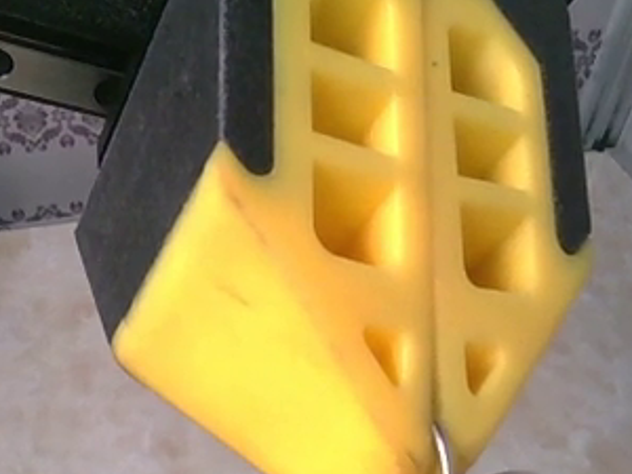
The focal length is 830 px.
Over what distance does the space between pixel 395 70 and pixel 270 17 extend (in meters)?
0.016

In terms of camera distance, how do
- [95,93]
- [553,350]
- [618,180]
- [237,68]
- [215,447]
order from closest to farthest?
[237,68], [95,93], [215,447], [553,350], [618,180]

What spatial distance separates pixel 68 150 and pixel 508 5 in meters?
0.728

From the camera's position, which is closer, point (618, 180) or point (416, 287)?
point (416, 287)

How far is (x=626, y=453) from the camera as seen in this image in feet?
2.014

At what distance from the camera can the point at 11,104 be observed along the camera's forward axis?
0.743 metres

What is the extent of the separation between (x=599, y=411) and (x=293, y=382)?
2.004ft

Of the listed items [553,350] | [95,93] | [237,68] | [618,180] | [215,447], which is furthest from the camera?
[618,180]

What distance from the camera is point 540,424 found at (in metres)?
0.627

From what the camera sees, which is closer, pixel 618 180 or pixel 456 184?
pixel 456 184

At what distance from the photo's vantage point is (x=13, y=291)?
68.4 cm

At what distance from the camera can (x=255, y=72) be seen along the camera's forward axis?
8.7 cm

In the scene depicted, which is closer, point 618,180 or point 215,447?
point 215,447

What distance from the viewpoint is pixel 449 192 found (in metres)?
0.096

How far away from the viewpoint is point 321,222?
92mm

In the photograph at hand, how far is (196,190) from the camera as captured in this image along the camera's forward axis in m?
0.084

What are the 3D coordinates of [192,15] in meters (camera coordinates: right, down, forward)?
(-0.014, -0.024, 0.095)

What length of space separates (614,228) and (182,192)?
78.8 cm

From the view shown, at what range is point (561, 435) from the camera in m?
0.622

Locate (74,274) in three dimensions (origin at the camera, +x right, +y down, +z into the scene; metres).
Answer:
(-0.210, 0.033, 0.706)

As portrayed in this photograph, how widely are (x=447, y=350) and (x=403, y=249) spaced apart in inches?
0.46

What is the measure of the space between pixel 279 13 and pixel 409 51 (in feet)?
0.056

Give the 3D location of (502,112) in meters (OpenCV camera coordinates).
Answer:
(0.022, -0.015, 0.105)
